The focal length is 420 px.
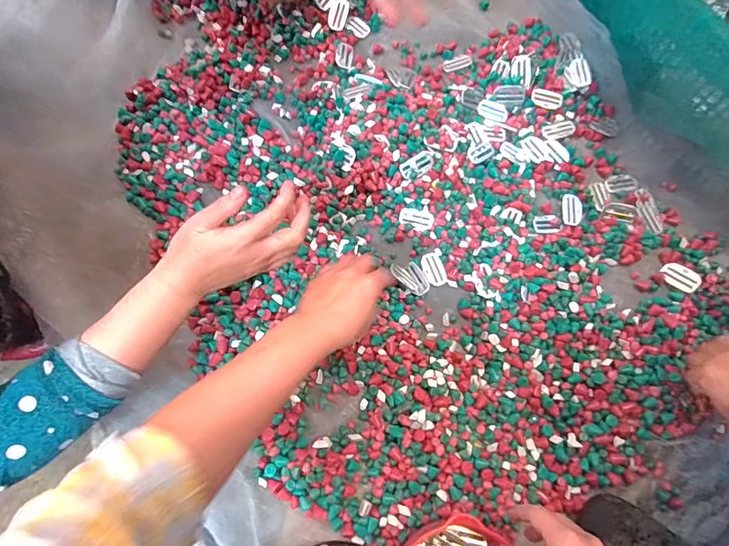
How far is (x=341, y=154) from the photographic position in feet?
1.96

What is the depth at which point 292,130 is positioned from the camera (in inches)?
25.19

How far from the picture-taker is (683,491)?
1.609ft

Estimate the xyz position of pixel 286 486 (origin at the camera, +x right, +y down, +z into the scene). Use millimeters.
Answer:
(-88, 244, 482)

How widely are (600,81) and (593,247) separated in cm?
27.9

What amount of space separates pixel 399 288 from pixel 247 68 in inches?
16.35

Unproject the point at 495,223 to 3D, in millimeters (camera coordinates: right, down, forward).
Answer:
(179, -68, 574)

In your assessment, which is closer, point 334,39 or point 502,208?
point 502,208

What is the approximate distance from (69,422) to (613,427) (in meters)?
0.58

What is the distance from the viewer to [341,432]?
0.51 metres

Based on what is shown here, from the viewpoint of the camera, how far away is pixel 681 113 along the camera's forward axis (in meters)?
0.62

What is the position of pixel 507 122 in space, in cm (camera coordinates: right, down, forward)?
(21.7, -22.8, 63.9)

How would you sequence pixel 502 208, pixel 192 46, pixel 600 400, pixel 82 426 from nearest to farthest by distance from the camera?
pixel 82 426
pixel 600 400
pixel 502 208
pixel 192 46

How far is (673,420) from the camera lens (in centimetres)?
50.4

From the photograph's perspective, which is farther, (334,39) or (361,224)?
(334,39)

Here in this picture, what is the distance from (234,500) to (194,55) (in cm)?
63.1

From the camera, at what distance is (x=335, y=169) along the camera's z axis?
1.960ft

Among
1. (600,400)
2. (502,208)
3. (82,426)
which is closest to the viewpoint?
(82,426)

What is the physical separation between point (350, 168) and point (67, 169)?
1.245 ft

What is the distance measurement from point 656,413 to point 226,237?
53.6cm

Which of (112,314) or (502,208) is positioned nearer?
(112,314)

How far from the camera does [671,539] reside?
16.90 inches

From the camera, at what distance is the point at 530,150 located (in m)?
0.62
